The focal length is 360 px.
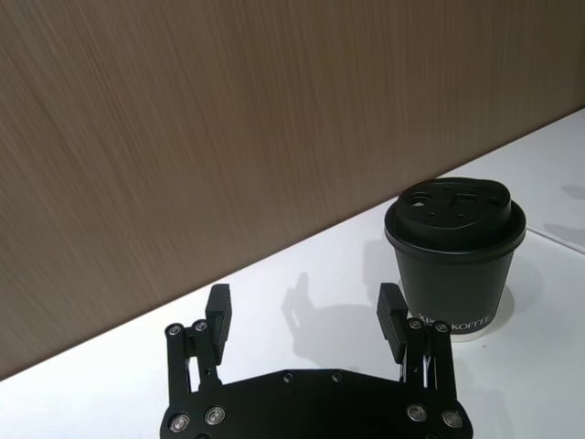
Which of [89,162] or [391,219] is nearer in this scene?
[391,219]

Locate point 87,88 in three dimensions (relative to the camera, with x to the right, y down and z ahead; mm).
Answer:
(-161, -104, 280)

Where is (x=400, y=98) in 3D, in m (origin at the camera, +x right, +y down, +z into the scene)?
(0.129, -0.146, 0.425)

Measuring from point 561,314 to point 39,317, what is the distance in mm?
447

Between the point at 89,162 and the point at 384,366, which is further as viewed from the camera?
the point at 89,162

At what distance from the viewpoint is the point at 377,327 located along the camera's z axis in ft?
0.982

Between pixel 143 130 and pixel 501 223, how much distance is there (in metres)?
0.285

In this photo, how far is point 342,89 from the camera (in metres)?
0.384

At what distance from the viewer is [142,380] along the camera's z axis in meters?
0.300

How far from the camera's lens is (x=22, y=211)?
0.961ft

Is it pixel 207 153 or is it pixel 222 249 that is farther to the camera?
pixel 222 249

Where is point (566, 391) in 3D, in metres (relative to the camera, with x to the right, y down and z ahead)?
(0.172, 0.107, 0.223)

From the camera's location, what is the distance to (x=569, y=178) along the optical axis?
432 millimetres

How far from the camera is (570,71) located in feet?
1.827

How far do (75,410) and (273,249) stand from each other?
23.9 cm

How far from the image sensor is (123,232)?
0.338m

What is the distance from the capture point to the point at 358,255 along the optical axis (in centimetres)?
38.7

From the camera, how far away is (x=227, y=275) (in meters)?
0.410

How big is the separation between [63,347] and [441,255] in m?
0.362

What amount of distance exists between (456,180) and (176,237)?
0.263 metres

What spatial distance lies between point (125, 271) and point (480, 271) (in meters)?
0.311

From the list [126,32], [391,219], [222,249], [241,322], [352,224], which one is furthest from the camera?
[352,224]

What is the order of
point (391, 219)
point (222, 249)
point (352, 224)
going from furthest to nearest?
point (352, 224)
point (222, 249)
point (391, 219)
